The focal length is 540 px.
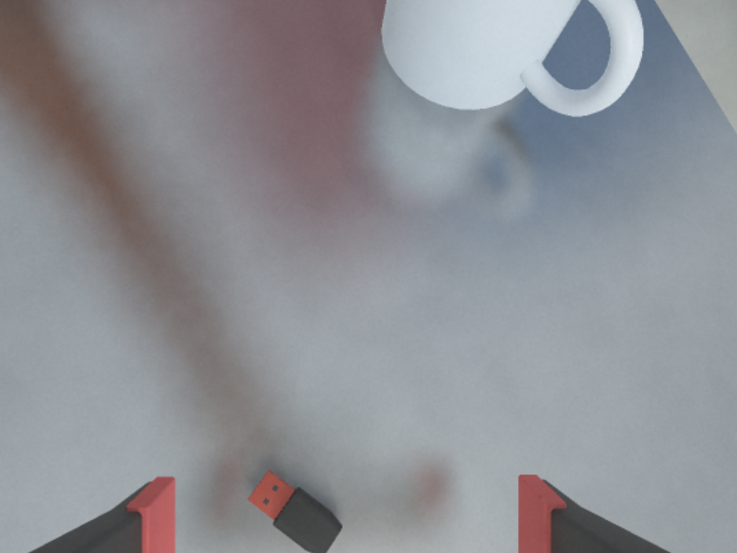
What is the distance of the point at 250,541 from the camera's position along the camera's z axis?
19.1 cm

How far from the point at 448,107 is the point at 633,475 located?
6.76 inches

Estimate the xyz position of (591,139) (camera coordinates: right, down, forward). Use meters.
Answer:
(0.103, -0.063, 0.252)

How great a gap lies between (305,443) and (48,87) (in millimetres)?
186

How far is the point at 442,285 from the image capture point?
0.739 feet

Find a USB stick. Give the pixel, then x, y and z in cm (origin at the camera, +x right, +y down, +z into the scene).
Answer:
[296,513], at (-2.5, 8.2, 18.6)

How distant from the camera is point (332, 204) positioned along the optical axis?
230mm

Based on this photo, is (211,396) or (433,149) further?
(433,149)

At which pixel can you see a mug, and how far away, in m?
[503, 28], 0.201 m

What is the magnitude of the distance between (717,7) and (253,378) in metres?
1.713

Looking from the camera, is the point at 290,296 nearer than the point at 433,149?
Yes

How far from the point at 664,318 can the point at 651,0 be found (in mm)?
165

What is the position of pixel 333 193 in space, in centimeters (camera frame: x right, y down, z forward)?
(-1.5, -3.5, 23.2)

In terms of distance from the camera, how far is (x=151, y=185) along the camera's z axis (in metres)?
0.224

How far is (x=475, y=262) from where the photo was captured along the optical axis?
230 mm

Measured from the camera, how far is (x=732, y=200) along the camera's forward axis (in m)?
0.251

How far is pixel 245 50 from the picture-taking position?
24.7cm

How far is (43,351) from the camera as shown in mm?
202
